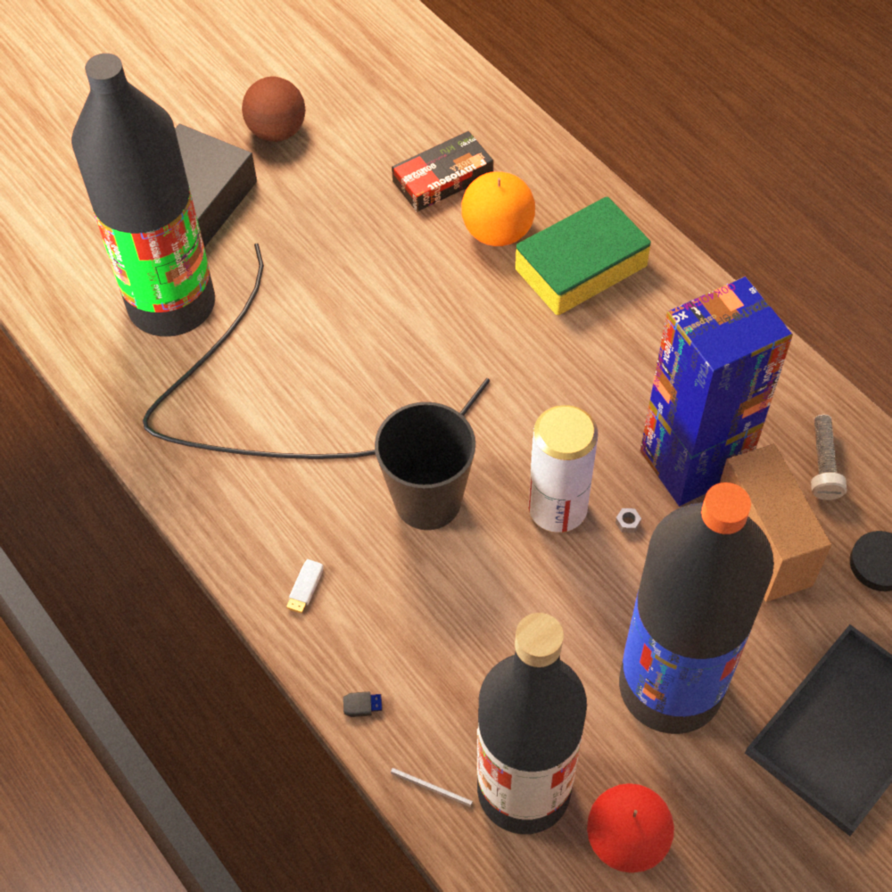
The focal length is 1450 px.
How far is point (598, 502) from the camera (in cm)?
130.9
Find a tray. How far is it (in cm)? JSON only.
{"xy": [835, 732], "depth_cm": 118.9}
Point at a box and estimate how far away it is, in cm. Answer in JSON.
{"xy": [712, 386], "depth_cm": 114.2}
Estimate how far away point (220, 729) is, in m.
2.051
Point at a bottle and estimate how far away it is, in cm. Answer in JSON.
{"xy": [142, 202], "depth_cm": 124.8}
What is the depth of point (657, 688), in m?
1.127
